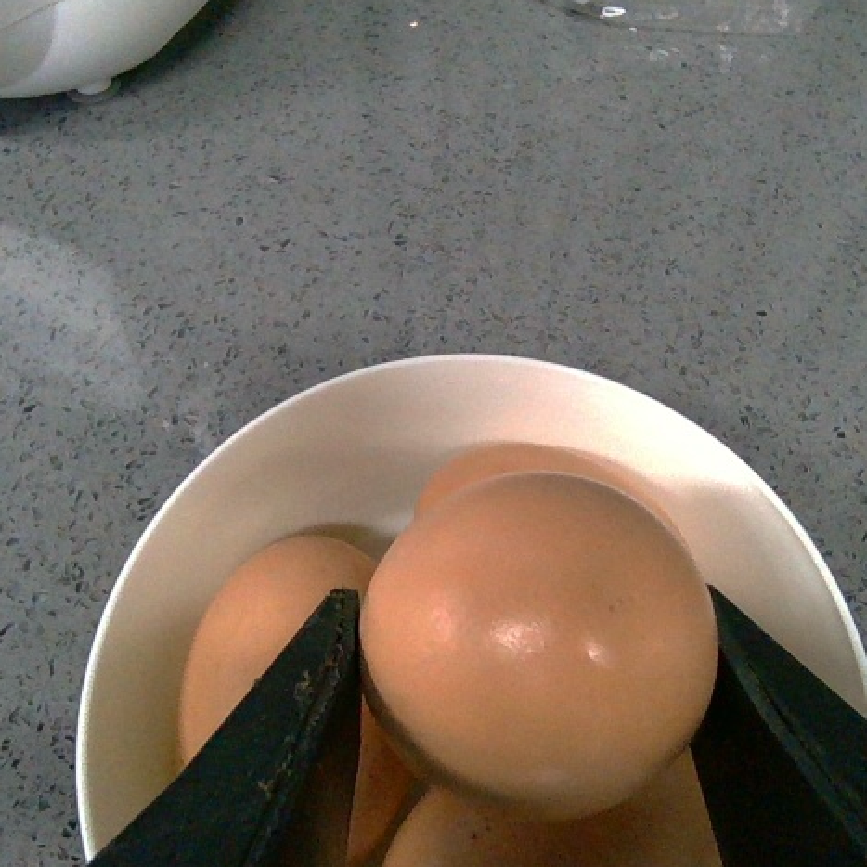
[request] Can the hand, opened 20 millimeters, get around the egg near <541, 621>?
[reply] No
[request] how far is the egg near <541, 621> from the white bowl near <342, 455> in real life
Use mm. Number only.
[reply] 71
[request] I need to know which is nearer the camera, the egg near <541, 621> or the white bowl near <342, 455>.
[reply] egg
